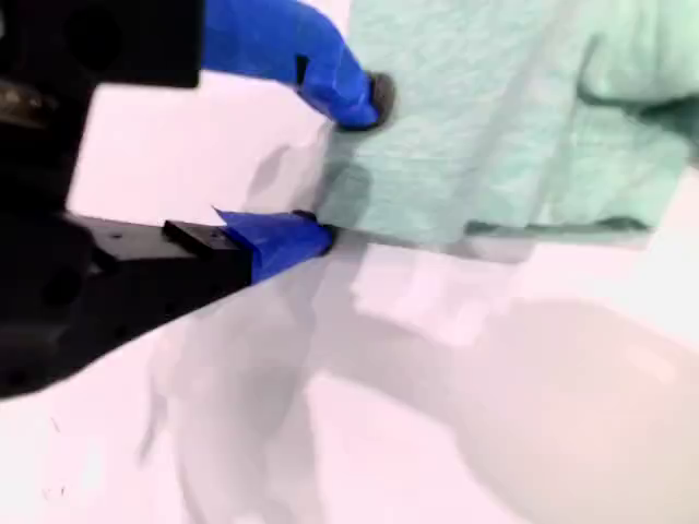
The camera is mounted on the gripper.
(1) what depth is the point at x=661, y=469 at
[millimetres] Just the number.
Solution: 61
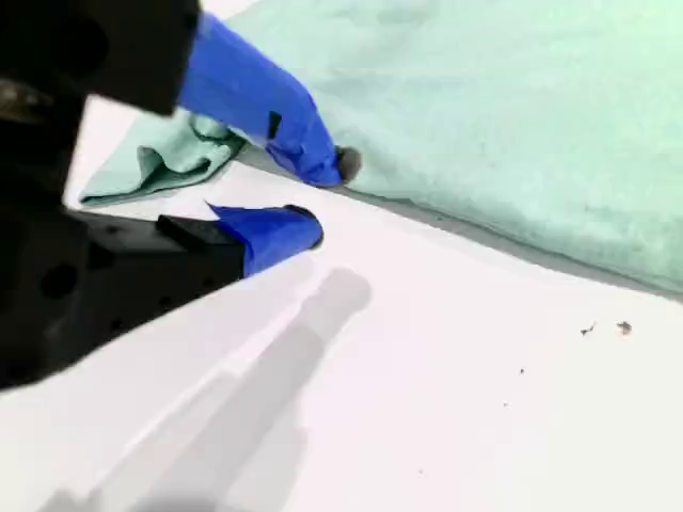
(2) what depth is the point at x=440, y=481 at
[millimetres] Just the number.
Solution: 89
